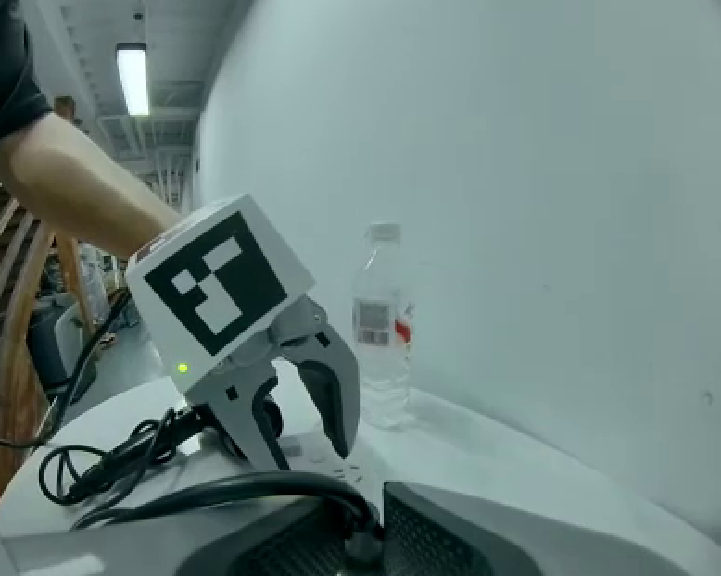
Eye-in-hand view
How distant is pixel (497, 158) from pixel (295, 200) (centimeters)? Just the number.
56.4

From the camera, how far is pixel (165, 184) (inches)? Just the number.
156.3

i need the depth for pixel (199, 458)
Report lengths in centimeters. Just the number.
24.1

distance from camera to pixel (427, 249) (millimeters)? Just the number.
394

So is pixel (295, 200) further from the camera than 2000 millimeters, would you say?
No

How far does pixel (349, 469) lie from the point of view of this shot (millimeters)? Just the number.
206

